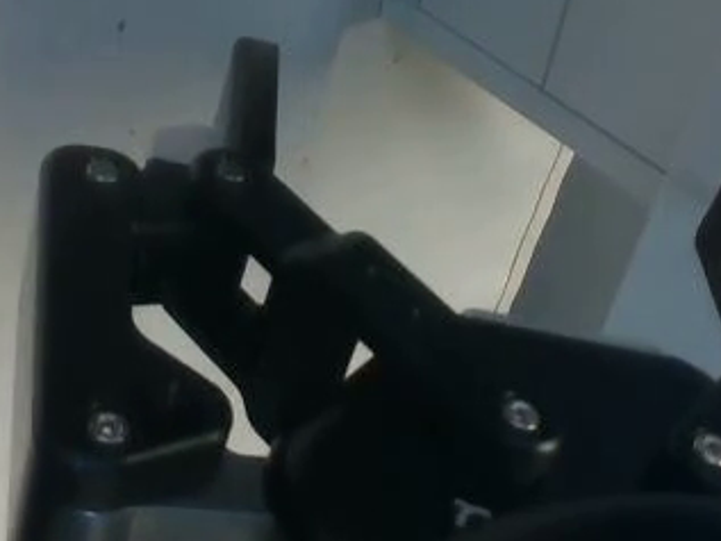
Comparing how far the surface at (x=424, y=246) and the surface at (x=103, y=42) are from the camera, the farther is the surface at (x=424, y=246).
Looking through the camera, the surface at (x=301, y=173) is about 67.9 centimeters away.
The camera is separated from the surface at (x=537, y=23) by 59.2 centimeters.
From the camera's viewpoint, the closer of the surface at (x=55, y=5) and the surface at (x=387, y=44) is the surface at (x=55, y=5).
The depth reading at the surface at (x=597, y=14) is 56.5 centimeters.
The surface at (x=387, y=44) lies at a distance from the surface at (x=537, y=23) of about 9.9 centimeters.
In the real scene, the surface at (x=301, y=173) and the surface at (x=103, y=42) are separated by 16.8 centimeters, point to point.
